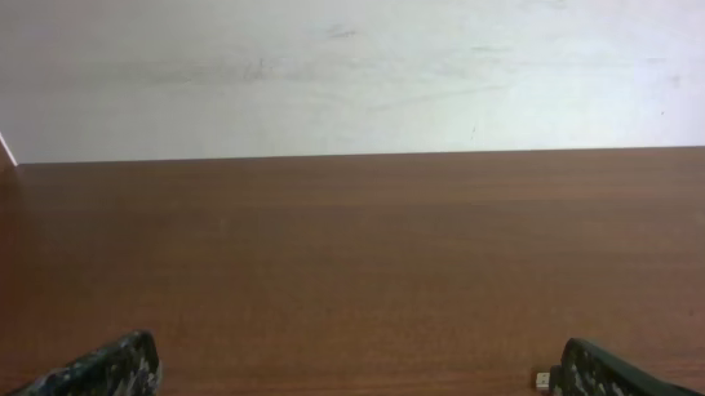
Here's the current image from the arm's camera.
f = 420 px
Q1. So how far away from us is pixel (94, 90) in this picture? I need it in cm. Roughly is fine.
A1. Roughly 60 cm.

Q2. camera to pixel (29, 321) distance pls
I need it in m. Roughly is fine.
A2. That's 0.35 m.

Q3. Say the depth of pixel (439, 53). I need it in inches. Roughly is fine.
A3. It's roughly 22 in from the lens.

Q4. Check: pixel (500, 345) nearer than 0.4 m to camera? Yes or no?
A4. yes

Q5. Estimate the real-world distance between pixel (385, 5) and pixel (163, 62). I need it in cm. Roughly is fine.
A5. About 31 cm apart.

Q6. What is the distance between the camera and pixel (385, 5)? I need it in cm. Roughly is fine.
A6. Maybe 53 cm.

